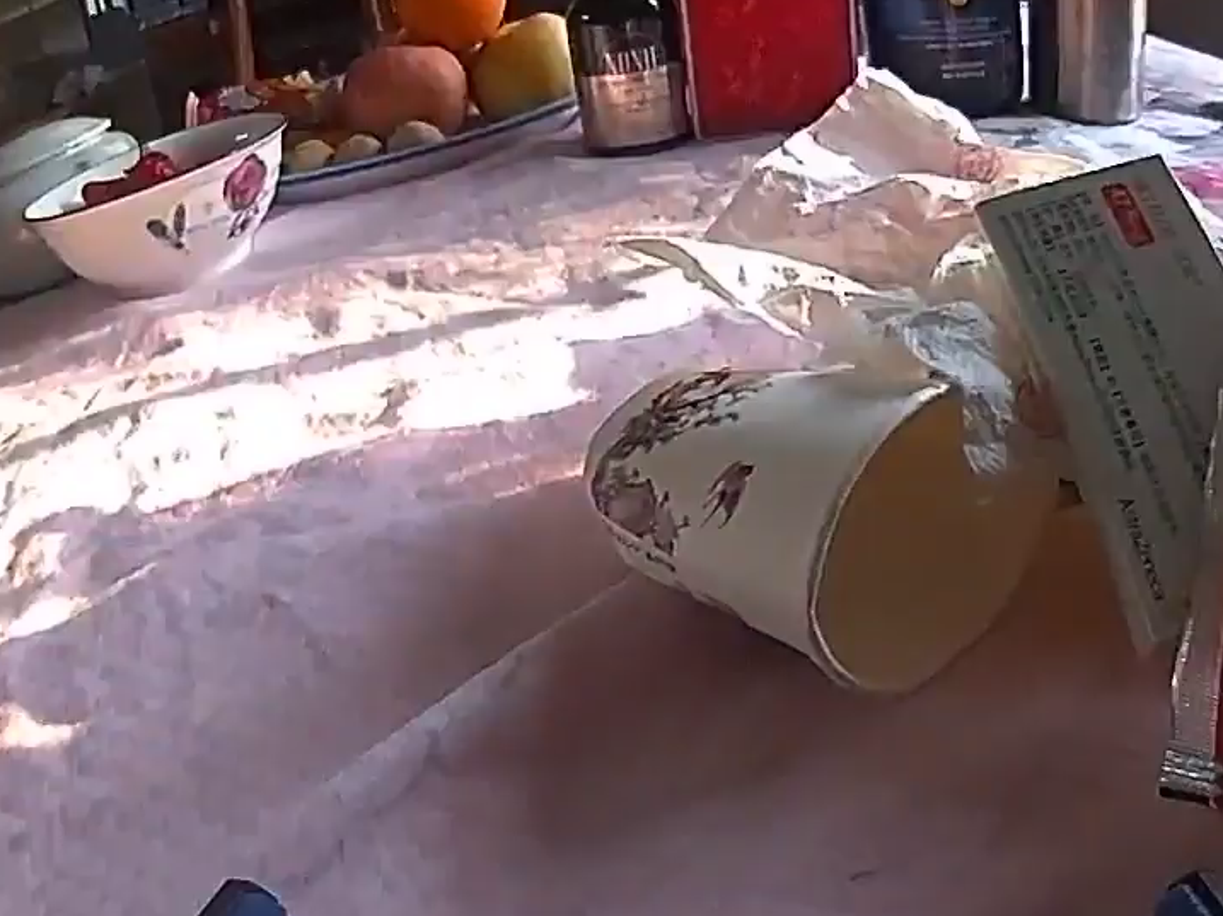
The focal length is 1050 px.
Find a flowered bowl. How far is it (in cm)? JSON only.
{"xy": [166, 208], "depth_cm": 42.9}
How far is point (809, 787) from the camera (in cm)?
18.8
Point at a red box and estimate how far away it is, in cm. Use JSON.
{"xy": [766, 12], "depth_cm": 50.8}
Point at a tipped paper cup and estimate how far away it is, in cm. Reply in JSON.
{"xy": [823, 524], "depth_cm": 17.7}
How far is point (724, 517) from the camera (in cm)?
19.8
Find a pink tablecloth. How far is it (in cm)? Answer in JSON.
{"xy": [208, 695], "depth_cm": 22.7}
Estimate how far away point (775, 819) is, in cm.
18.2
